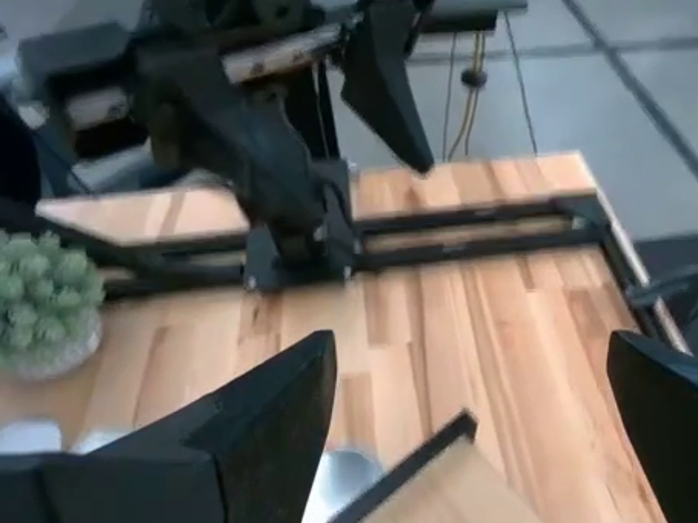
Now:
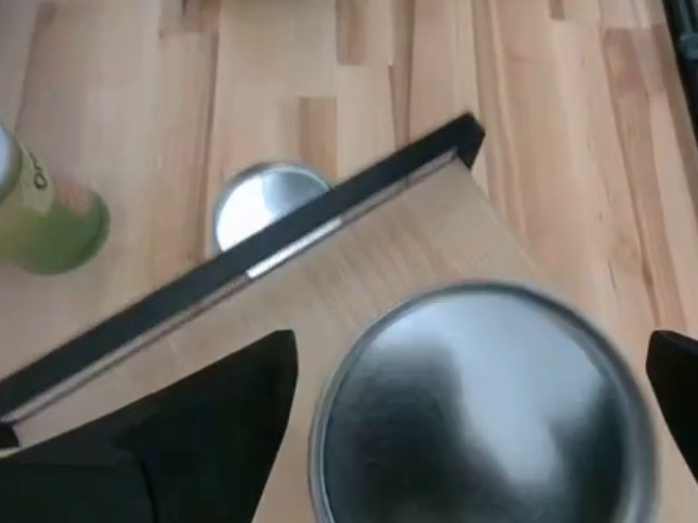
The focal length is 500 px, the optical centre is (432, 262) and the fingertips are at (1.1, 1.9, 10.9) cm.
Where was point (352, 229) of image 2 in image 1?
[396, 500]
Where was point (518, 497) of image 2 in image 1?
out of view
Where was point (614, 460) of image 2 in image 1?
out of view
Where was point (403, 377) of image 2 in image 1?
out of view
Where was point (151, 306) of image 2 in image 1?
out of view
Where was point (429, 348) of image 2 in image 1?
out of view
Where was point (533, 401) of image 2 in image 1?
out of view
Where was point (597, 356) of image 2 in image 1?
out of view
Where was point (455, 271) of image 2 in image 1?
out of view
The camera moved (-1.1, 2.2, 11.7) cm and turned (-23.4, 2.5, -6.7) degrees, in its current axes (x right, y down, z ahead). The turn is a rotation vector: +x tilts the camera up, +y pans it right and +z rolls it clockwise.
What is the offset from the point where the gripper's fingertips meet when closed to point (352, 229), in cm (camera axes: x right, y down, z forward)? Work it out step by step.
Same point in image 1: (396, 500)
Lens distortion: small
Without the rotation = (396, 500) rotated by (23.4, -2.5, 6.7) degrees = (365, 275)
Parallax in y = 275 - 229 = 46 px
Pixels from centre = 275 - 262 = 13 px
Depth = (focal length * move down - pixels from centre * move ahead) / parallax = (500 * 2.2 - 13 * 11.7) / 46 = (1100 - 152.1) / 46 = 947.9 / 46 = 20.6 cm
Right of the camera = (x - centre x) * depth / focal length = (352 - 432) * 20.6 / 500 = -3.3 cm
Down from the camera = (y - centre y) * depth / focal length = (229 - 262) * 20.6 / 500 = -1.4 cm
Offset = (right, down, depth) - fingertips = (-3.3, -1.4, 20.6) - (1.1, 1.9, 10.9) = (-4.4, -3.3, 9.7) cm
Would closing now pinch that exact spot? no
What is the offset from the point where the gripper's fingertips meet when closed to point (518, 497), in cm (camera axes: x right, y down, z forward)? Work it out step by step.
Same point in image 1: out of view, so can't triangulate
Depth ≈ 9.5 cm
Right of the camera = (x - centre x) * depth / focal length = (518 - 432) * 9.5 / 500 = 1.6 cm
Down from the camera = (y - centre y) * depth / focal length = (497 - 262) * 9.5 / 500 = 4.5 cm
Offset = (right, down, depth) - fingertips = (1.6, 4.5, 9.5) - (1.1, 1.9, 10.9) = (0.5, 2.6, -1.4) cm
Would closing now pinch that exact spot? no
